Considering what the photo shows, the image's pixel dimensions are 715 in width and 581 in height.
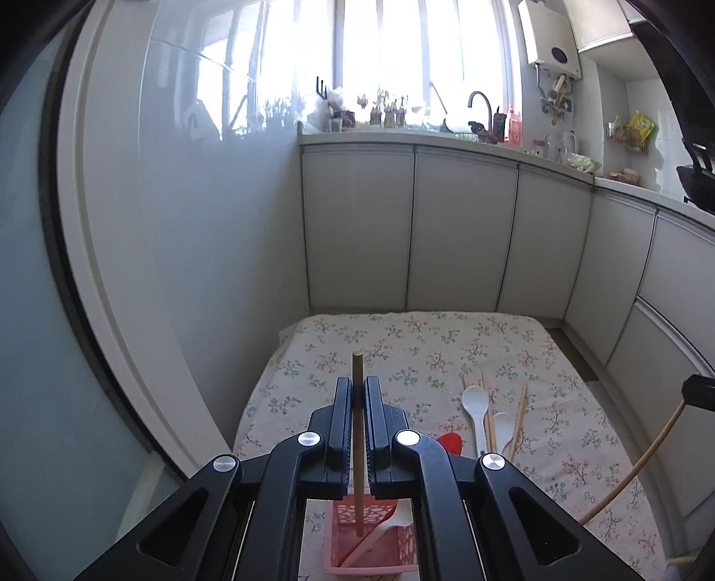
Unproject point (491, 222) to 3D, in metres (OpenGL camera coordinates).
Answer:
(0.500, 0.344, -0.915)

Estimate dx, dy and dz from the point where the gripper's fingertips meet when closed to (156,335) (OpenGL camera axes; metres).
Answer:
(-0.164, 0.017, -0.049)

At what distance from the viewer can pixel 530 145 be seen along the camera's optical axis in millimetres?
1135

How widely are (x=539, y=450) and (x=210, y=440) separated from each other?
43.8cm

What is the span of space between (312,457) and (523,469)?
36.0 centimetres

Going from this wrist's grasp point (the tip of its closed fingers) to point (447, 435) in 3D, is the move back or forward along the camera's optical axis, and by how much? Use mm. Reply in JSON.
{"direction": "forward", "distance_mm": 59}

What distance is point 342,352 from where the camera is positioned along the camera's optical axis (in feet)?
1.71

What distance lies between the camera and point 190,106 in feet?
0.93

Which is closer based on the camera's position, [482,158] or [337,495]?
[337,495]

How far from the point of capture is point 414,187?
887mm

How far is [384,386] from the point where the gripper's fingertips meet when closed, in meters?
0.33

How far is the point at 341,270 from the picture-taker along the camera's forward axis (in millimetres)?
1072

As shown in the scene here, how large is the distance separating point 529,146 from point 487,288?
972 mm

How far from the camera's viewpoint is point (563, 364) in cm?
46.3

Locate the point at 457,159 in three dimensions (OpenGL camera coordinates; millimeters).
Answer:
(348, 546, -818)

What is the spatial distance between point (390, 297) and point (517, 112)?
4.501ft

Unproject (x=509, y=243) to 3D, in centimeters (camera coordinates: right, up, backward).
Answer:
(59.2, 27.7, -94.6)

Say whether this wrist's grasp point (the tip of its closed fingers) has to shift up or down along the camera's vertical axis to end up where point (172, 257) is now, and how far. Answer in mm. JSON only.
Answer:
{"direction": "up", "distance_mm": 119}

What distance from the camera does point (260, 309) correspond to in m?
0.68

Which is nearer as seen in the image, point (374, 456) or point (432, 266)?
point (374, 456)

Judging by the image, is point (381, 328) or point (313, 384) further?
point (381, 328)

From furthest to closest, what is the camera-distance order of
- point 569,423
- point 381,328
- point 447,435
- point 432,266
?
point 432,266 > point 381,328 > point 569,423 > point 447,435

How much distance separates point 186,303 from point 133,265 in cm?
26.3

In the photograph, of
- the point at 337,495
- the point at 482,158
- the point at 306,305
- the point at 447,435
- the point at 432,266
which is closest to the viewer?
the point at 337,495

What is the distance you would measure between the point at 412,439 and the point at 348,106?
5.403ft

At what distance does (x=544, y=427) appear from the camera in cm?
34.2

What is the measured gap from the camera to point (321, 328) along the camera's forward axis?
58.2 cm
